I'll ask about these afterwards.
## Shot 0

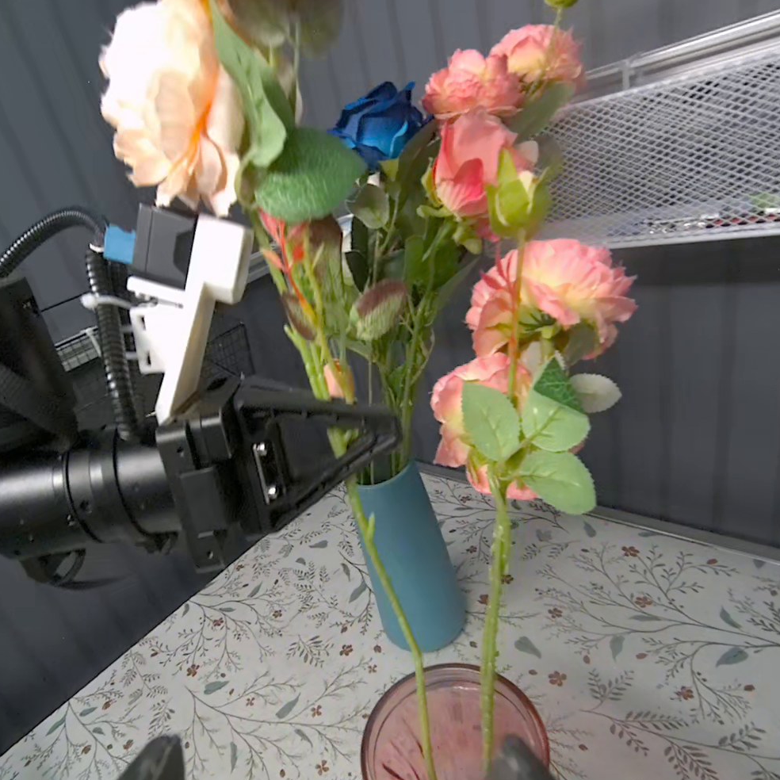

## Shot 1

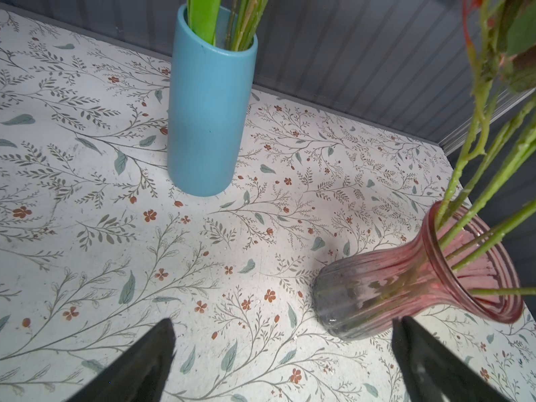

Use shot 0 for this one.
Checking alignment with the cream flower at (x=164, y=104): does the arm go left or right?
left

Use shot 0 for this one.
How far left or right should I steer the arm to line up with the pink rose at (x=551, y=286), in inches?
4 to the right

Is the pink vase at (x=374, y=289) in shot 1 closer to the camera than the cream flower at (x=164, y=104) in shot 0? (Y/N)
N

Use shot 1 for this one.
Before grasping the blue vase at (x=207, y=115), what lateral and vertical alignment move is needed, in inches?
3 to the left, then 2 up

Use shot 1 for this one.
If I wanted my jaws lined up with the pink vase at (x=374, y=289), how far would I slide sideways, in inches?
4 to the right

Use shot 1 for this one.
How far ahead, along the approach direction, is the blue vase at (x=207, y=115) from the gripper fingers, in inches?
7

